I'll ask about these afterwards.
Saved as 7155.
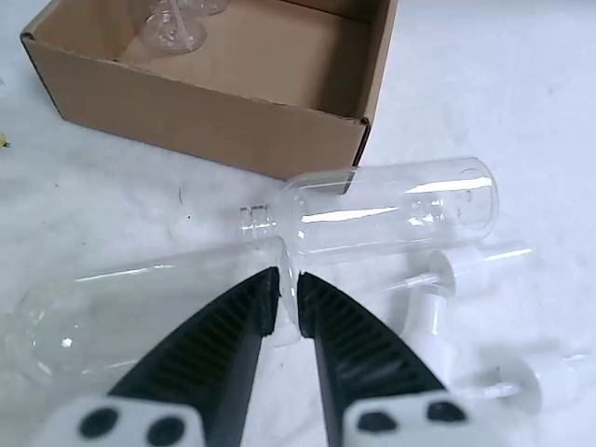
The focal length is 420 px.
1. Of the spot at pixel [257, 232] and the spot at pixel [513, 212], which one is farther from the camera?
The spot at pixel [513, 212]
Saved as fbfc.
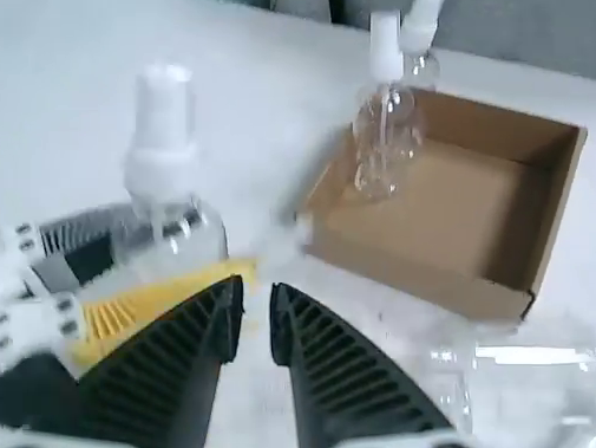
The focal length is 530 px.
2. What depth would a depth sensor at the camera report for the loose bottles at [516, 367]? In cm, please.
34 cm
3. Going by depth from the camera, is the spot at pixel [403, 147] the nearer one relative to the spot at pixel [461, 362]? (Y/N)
N
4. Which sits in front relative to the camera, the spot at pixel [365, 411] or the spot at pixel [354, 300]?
The spot at pixel [365, 411]
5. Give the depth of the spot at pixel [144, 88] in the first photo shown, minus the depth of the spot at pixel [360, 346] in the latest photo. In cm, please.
7 cm
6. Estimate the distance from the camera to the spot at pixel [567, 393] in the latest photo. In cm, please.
33 cm
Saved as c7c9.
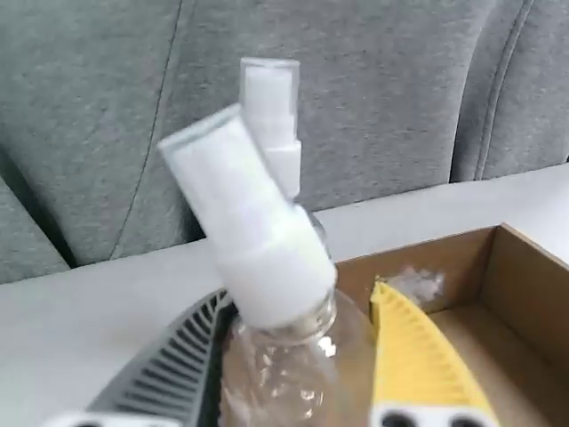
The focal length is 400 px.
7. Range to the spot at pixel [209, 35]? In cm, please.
23 cm
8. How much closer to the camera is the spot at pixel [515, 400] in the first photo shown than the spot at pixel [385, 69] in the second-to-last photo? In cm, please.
15 cm
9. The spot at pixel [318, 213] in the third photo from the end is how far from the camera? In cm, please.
20 cm
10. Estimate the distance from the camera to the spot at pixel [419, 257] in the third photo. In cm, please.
21 cm
